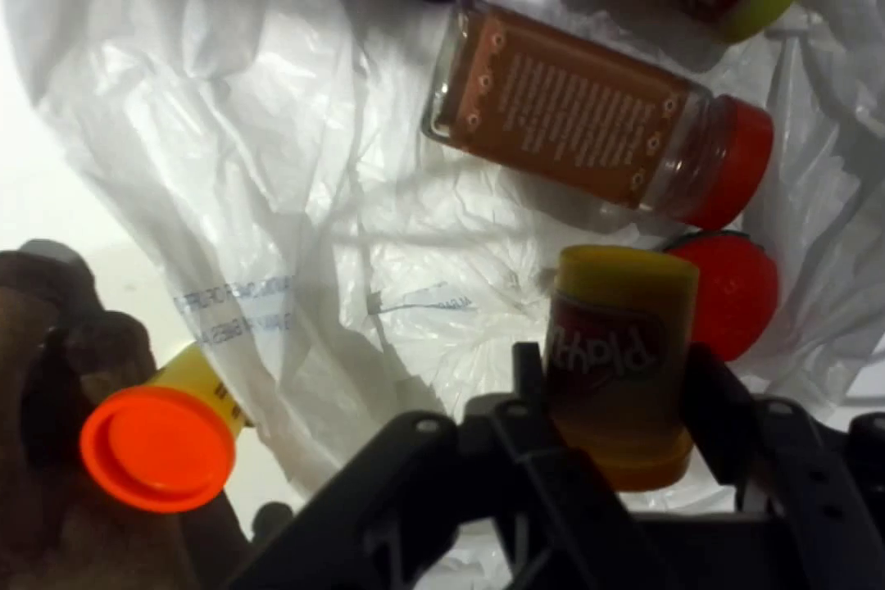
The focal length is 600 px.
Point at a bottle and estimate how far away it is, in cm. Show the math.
Pixel: (551, 105)
Edges: (437, 63), (761, 177)
Span in pixels = √((761 - 437)² + (177 - 63)²) = 343 px
Actual span ≈ 11.0 cm
Distance from the camera = focal length × actual span / span in pixels = 600 × 11.0 / 343 = 19.2 cm
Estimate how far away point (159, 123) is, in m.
0.194
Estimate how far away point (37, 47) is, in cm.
17.1
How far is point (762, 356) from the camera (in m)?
0.243
